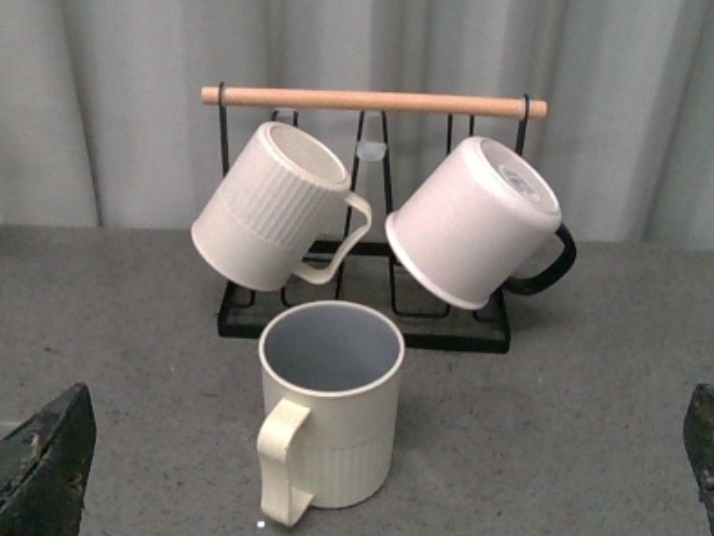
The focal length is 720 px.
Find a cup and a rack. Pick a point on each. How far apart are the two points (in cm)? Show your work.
Cup: at (328, 352), depth ≈ 45.8 cm
Rack: at (374, 279), depth ≈ 63.3 cm
Gap across the image ≈ 5.6 cm
Depth gap = 63.3 − 45.8 = 17.5 cm
Total distance = √(gap across the image² + depth gap²) = √(5.6² + 17.5²) = 18.4 cm
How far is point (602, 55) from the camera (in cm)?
62.7
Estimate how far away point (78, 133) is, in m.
0.670
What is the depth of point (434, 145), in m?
0.590
